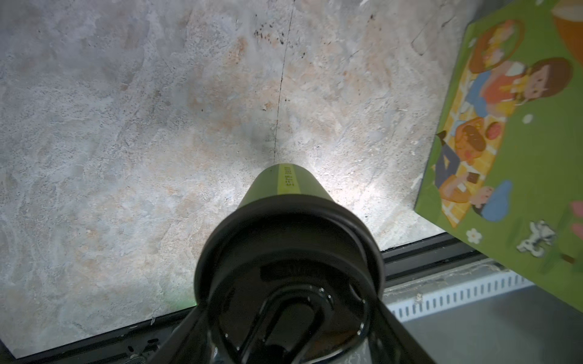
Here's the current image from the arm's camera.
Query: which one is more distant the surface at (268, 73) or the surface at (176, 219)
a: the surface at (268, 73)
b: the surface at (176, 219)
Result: b
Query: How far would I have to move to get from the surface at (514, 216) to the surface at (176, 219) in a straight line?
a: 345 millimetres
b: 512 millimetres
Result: a
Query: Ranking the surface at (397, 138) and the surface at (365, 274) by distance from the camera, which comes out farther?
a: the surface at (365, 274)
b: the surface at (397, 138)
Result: b
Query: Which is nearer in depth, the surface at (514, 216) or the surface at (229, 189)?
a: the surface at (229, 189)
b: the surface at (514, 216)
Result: b
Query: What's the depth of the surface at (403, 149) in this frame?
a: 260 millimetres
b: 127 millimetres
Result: a
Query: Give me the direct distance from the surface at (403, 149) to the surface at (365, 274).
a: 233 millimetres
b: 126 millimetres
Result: a
